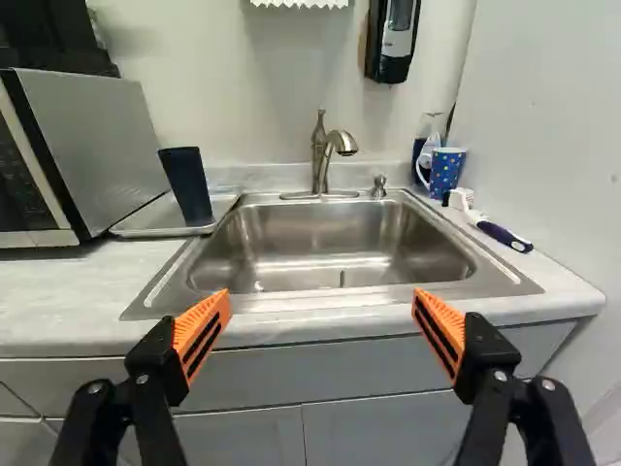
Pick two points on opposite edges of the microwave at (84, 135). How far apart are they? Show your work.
Actual size ≈ 32.1 cm
Opposite edges: (84, 75), (84, 241)
Size in the image = 241 - 75 = 166 px
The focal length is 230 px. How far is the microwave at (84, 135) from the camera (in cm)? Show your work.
Depth = focal length * actual size / size in the image = 230 * 32.1 / 166 = 44.5 cm
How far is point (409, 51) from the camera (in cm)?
59.4
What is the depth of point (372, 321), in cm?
31.8
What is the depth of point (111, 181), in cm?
49.3
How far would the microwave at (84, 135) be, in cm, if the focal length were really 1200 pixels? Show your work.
Depth = focal length * actual size / size in the image = 1200 * 32.1 / 166 = 232.0 cm
